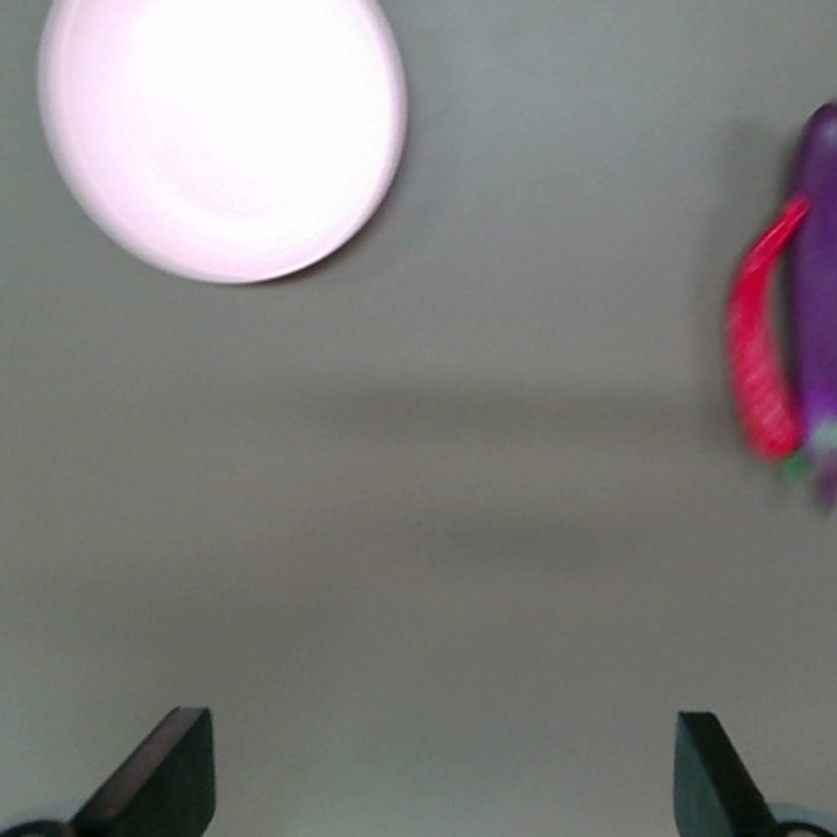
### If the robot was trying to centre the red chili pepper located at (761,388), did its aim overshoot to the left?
yes

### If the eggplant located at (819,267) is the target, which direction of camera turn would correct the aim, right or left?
right

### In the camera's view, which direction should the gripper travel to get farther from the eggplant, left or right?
left

